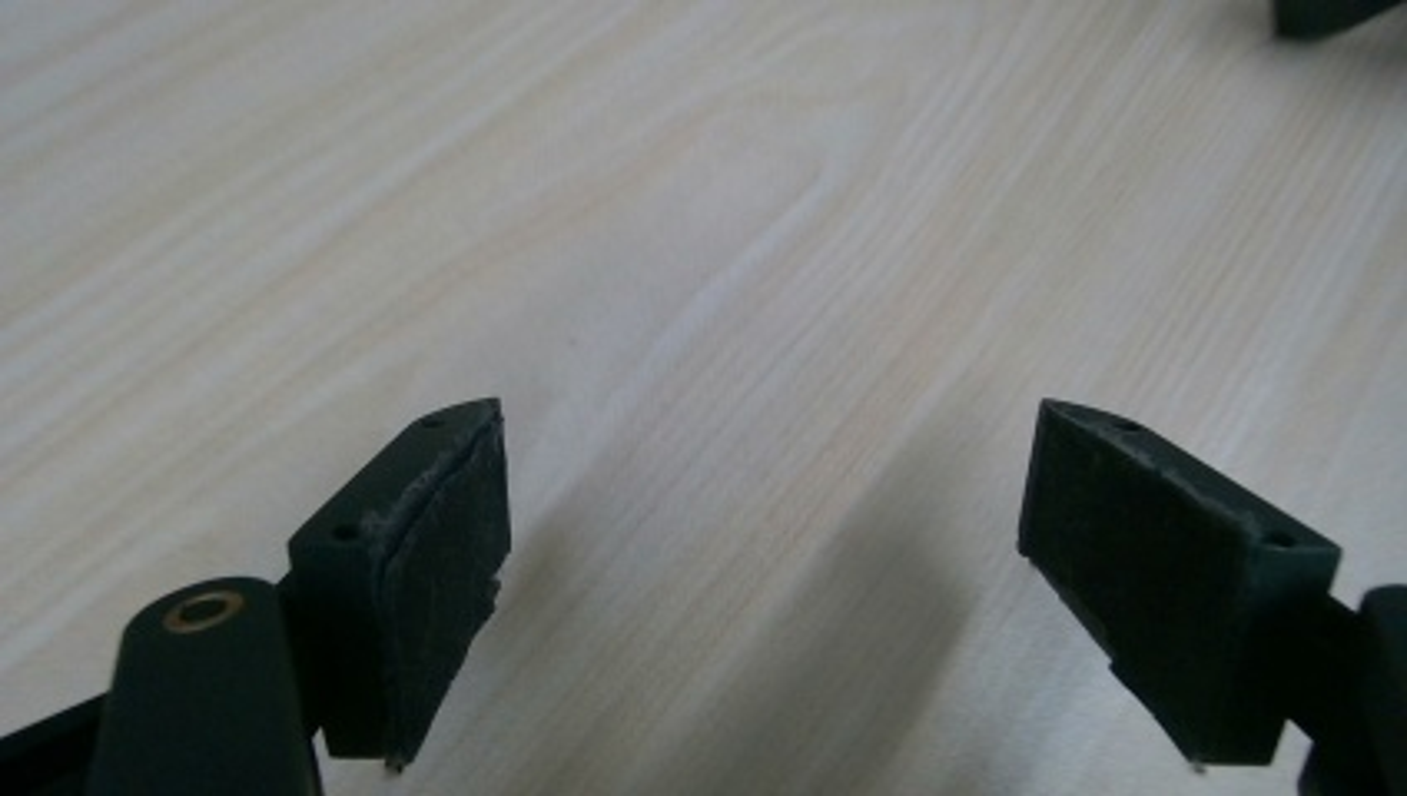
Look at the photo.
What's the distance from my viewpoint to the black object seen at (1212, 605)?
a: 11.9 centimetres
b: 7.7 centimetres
b
